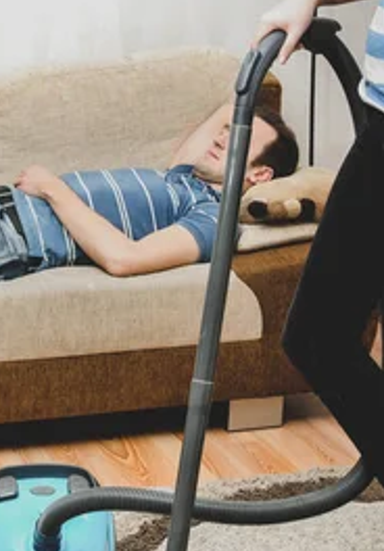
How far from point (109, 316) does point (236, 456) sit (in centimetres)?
38

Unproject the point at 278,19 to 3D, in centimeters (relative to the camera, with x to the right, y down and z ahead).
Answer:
(11, -34, 205)

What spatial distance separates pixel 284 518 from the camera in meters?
2.19

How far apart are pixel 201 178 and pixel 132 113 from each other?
0.82 feet

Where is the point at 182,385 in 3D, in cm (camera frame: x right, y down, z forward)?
(-2, 22, 318)

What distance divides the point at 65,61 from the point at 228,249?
75.3 inches

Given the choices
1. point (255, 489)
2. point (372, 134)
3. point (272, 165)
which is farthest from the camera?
point (272, 165)

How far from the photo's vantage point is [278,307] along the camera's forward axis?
3.21 meters

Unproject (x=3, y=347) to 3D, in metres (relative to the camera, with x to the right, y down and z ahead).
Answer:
(-0.37, 0.14, 3.02)

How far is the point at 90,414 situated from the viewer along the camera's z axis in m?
3.21

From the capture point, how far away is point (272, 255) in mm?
3241

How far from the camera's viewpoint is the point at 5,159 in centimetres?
344

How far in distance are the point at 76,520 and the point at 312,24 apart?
839mm

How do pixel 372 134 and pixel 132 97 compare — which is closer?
pixel 372 134

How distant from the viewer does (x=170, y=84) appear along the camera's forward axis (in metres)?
3.57

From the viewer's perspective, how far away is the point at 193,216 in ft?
10.6

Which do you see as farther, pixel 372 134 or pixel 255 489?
pixel 255 489

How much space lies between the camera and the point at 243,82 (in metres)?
1.99

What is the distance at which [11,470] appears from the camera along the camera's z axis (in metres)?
2.48

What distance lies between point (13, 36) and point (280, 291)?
1043 mm

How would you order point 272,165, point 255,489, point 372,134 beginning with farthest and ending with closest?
point 272,165
point 255,489
point 372,134

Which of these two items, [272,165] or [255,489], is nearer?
[255,489]

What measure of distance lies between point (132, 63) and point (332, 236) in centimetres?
160
